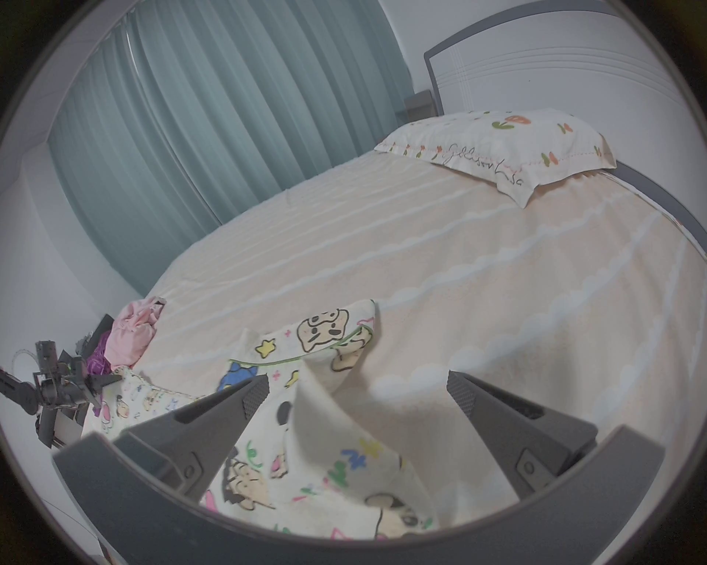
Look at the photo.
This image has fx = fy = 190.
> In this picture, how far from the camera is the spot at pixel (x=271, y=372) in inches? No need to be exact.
6 inches
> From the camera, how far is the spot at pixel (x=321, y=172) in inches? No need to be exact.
46 inches
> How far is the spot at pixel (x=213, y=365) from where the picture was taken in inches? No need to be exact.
7 inches
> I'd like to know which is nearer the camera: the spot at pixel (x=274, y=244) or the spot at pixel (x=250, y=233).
the spot at pixel (x=274, y=244)
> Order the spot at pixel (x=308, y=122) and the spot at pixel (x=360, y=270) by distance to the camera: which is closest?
the spot at pixel (x=360, y=270)
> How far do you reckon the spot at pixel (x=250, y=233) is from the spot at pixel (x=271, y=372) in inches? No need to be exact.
21 inches
